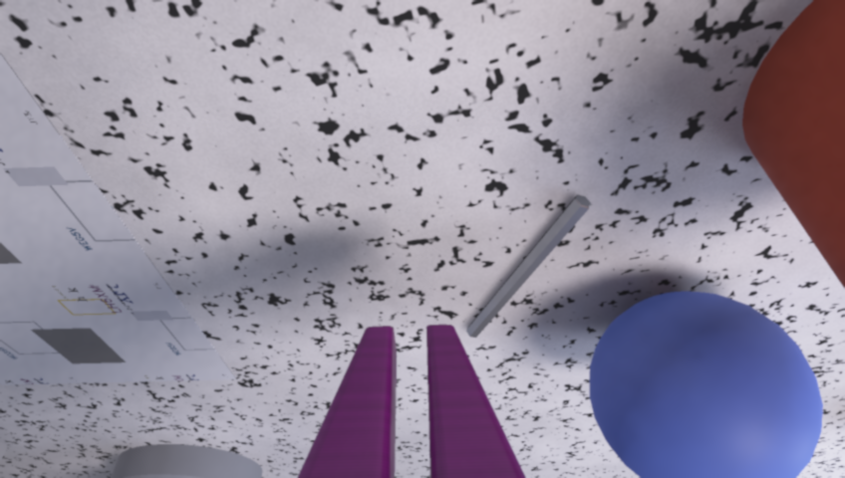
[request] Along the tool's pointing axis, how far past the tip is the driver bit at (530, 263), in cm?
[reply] 3.6
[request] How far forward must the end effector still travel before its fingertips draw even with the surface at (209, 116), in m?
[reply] 0.042
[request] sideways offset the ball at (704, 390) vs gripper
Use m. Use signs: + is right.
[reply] 0.080
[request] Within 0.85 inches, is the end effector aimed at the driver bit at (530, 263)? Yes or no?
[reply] no
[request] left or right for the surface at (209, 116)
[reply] left
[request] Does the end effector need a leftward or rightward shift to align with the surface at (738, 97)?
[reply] right
